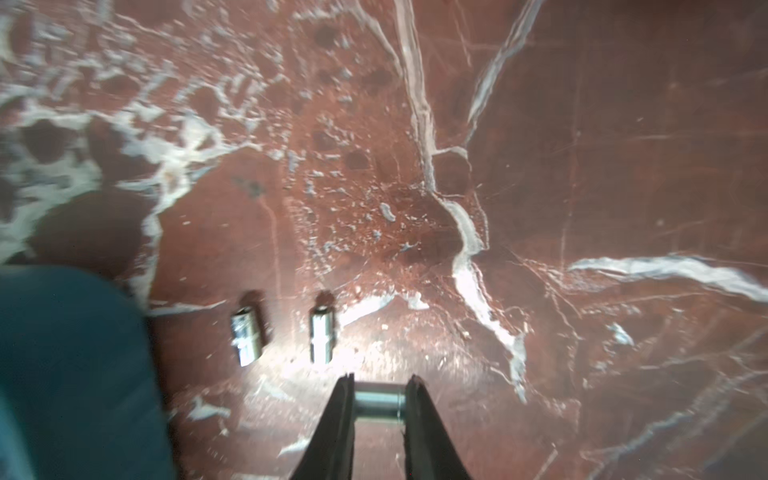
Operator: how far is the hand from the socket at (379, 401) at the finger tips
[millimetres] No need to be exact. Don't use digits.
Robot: Four millimetres.
